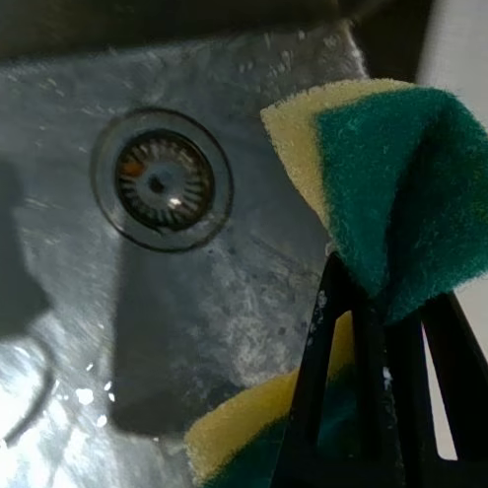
<question>Can I get the width of the drain @ <159, 165> in centimeters? Reply in plain English.</question>
<answer>Looks like 11 cm.</answer>
<question>The drain @ <159, 165> is how far from the camera in centimeters? Reply in plain English.</question>
<answer>Approximately 52 cm.</answer>
